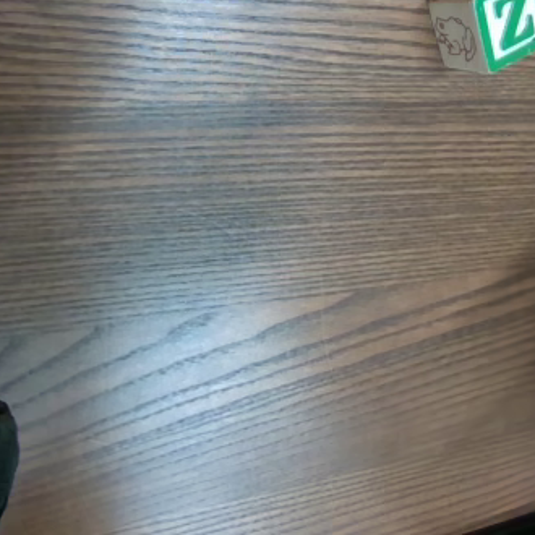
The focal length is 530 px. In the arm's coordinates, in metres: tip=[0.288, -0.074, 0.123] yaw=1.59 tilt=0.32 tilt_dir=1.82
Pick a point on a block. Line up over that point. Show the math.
Block: at (492, 15)
Going straight down, the gripper lands at: (180, 207)
Error right in the image: about 0.112 m
Error up in the image: about 0.074 m
Image right, in the arm's axes = (cos(yaw), sin(yaw)) = (cos(1.59), sin(1.59)) = (-0.019, 1.000)
Image up, in the arm's axes = (-sin(yaw), cos(yaw)) = (-1.000, -0.019)
Move = error right * image right + error up * image up = 0.112 * (-0.019, 1.000) + 0.074 * (-1.000, -0.019) = (-0.076, 0.111) m
New position = tip + move = (0.288, -0.074) + (-0.076, 0.111) = (0.212, 0.037) m
Distance to move = sqrt((-0.076)^2 + 0.111^2) = 0.135 m
Lined up before moving (within 0.02 m)? 0.135 >= 0.02, so no
